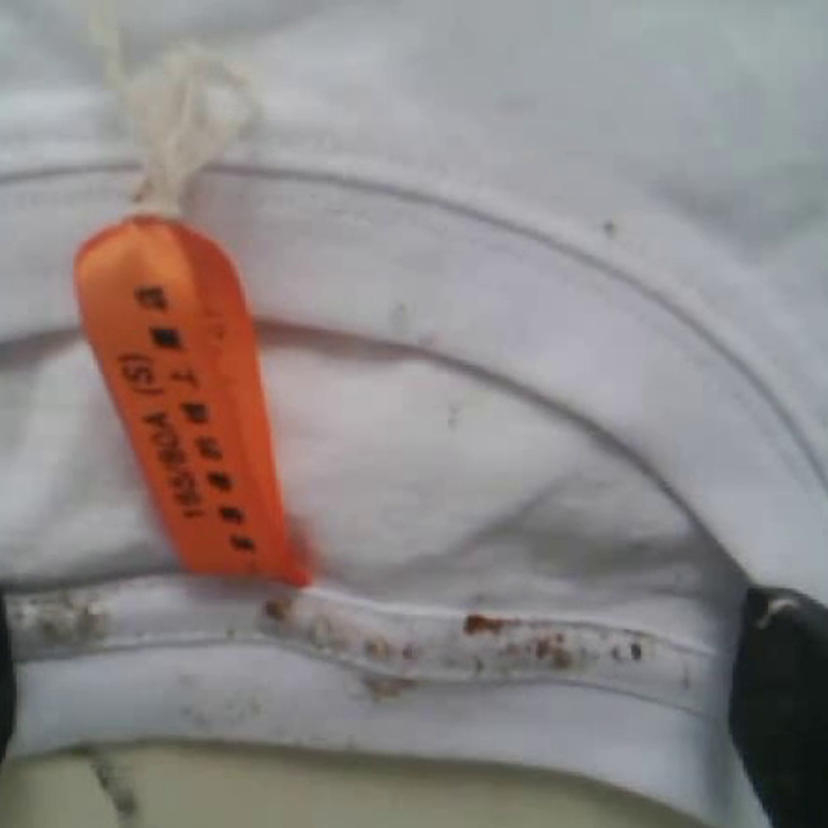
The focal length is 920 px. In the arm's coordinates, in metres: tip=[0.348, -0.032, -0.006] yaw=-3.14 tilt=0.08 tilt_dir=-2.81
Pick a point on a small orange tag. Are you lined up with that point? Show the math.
Small orange tag: at (171, 332)
Where the gripper would land: (378, 632)
Offset right in the image: about -0.023 m
Offset up in the image: about 0.045 m
Image right, in the arm's axes = (cos(yaw), sin(yaw)) = (cos(-3.14), sin(-3.14)) = (-1.000, -0.002)
Image up, in the arm's axes = (-sin(yaw), cos(yaw)) = (0.002, -1.000)
Move = offset right * image right + offset up * image up = -0.023 * (-1.000, -0.002) + 0.045 * (0.002, -1.000) = (0.023, -0.045) m
New position = tip + move = (0.348, -0.032) + (0.023, -0.045) = (0.371, -0.077) m
Length of the move = sqrt(0.023^2 + (-0.045)^2) = 0.051 m
Lined up (within 0.02 m)? 0.051 >= 0.02, so no
